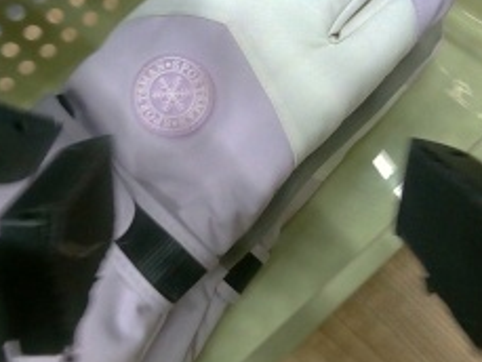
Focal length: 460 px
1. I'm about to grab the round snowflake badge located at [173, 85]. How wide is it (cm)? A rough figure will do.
About 3cm
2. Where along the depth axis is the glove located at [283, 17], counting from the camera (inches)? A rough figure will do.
About 7in
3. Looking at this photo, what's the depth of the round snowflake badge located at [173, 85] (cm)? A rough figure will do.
About 16cm
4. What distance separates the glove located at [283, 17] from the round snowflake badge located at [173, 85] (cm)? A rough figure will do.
About 5cm
